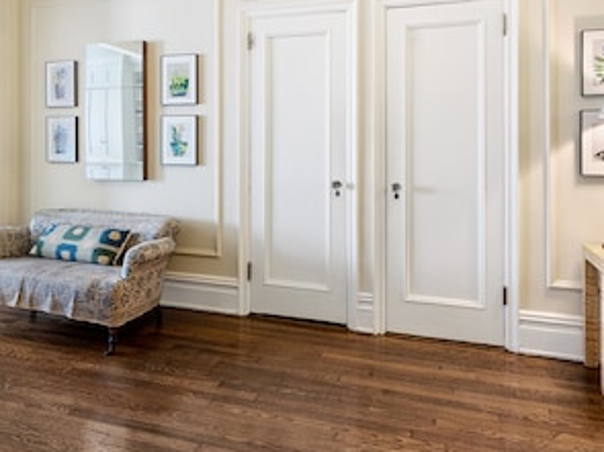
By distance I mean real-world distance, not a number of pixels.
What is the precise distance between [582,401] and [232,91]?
2.81 meters

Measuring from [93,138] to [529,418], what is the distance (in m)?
3.51

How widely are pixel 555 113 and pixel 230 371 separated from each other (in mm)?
2384

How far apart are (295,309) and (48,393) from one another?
1596 mm

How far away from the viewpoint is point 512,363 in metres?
3.03

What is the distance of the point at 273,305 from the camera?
3.74 m

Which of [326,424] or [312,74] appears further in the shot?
[312,74]

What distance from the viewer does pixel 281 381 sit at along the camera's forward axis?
2.80 metres

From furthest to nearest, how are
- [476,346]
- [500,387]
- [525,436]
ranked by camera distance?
[476,346] > [500,387] > [525,436]

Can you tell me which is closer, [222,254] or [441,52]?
[441,52]

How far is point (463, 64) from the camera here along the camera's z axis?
303cm

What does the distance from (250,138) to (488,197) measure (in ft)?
5.47

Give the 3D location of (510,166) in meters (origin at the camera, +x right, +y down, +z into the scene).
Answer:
(1.27, -0.38, 3.03)

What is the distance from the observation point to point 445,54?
120 inches

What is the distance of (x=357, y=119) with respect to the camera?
3283 mm

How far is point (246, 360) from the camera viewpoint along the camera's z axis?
3054 millimetres

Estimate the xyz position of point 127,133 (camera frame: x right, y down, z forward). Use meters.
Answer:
(-1.35, -0.74, 3.87)

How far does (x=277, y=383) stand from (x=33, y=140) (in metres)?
3.05

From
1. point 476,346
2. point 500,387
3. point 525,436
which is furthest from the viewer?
point 476,346

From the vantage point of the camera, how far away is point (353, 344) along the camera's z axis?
10.8 ft

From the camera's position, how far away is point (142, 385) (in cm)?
278

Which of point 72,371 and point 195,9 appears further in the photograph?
point 195,9

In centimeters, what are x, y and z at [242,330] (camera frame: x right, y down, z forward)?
(-39, 66, 353)
